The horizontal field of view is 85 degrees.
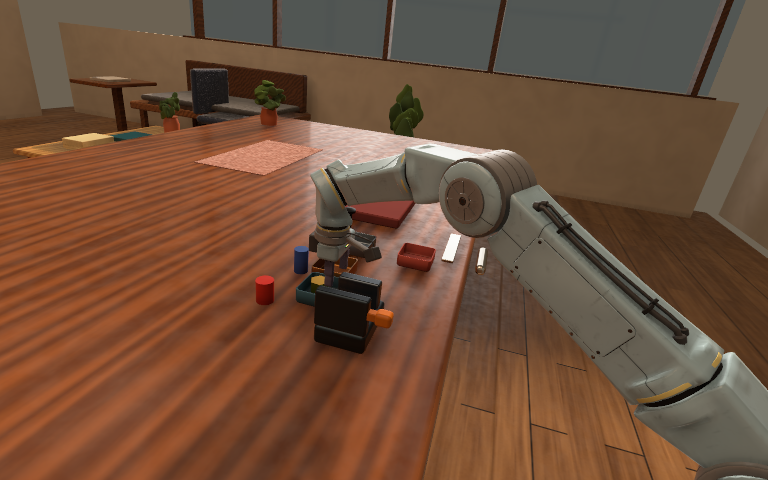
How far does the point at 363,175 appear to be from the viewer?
25.65 inches

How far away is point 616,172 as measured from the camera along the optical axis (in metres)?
4.597

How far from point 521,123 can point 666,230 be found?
180.9cm

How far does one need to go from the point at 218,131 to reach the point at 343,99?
2.974 m

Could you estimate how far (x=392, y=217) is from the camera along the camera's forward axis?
1336 mm

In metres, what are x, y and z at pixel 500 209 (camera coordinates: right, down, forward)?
(0.134, -0.035, 0.482)

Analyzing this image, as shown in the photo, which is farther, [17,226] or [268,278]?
[17,226]

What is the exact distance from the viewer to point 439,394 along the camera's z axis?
0.707 m

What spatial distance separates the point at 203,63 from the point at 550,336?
16.414 feet

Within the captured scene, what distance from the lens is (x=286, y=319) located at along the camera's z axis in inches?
33.16

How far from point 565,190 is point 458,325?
3.223 metres

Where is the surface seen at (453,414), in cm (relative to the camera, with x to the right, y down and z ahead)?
(27.8, 69.8, 168.3)

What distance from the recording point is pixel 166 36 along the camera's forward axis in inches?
214.60

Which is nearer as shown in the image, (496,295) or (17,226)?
(17,226)

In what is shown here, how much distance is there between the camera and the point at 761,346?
237.8cm

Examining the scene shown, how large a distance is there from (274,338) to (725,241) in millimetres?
4693

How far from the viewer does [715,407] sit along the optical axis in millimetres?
377

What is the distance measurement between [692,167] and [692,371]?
503.5cm

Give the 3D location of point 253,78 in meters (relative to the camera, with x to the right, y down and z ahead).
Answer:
(-1.560, -1.930, 5.031)

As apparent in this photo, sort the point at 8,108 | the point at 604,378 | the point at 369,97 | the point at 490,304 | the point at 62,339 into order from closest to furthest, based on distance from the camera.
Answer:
the point at 62,339 < the point at 604,378 < the point at 490,304 < the point at 369,97 < the point at 8,108

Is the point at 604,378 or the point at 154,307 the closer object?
the point at 154,307

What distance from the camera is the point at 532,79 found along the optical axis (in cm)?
448.9

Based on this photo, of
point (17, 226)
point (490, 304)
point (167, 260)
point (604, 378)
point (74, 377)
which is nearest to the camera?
point (74, 377)
